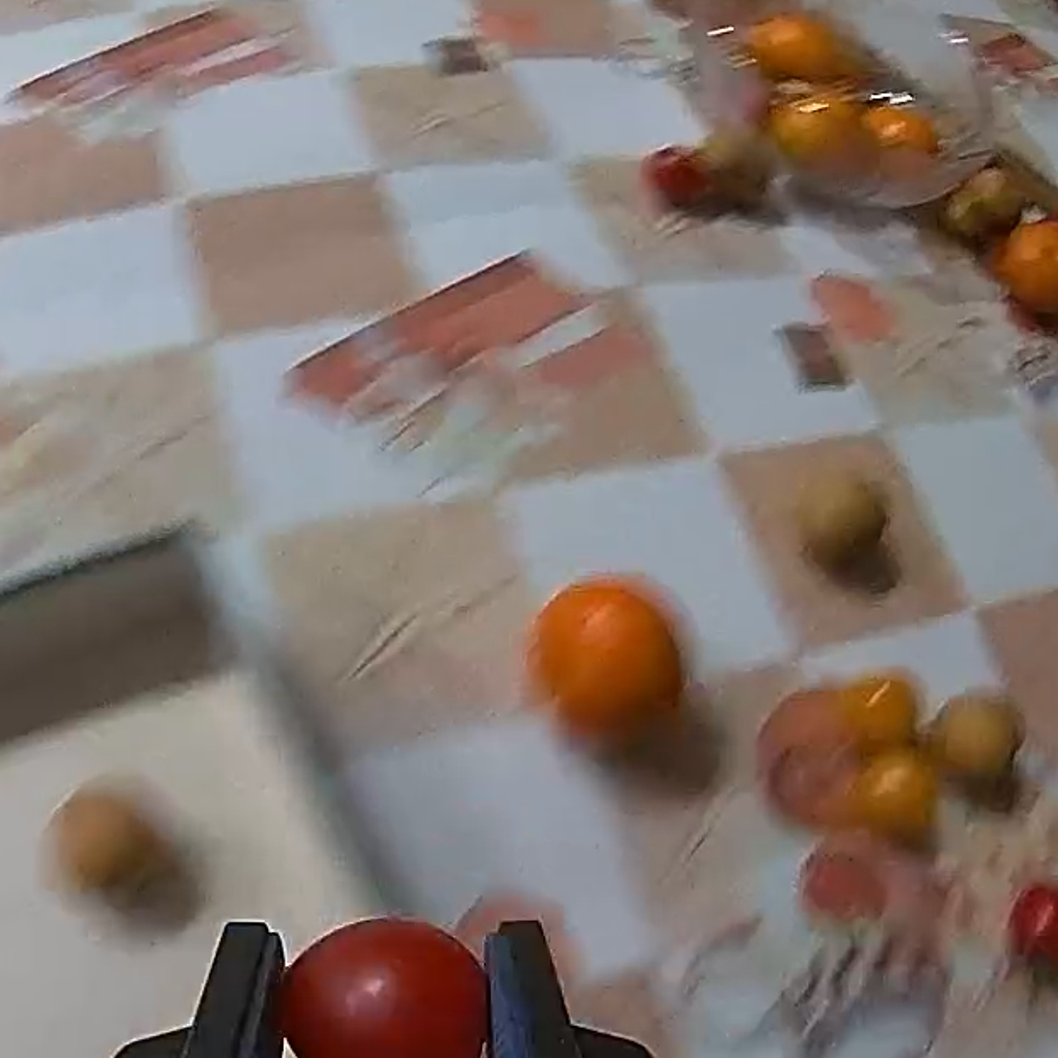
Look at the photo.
Counting the orange at pixel (605,652) and the red tomato at pixel (377,997), how many lie further right in the image than the red tomato at pixel (377,997): one or none?
Answer: One.
If sunlight bounced off a mirror at the red tomato at pixel (377,997) and landed on the orange at pixel (605,652), which way in the frame would the reflected light travel, right or left?
Answer: Right.
With fake shallow focus locked on the nearest part of the scene, which of the orange at pixel (605,652) or the red tomato at pixel (377,997) would look softer?
Answer: The orange.
If the two objects were slid sideways until they lined up along the camera's line of sight, which would block the other from view, the red tomato at pixel (377,997) or the orange at pixel (605,652)?
Answer: The red tomato.
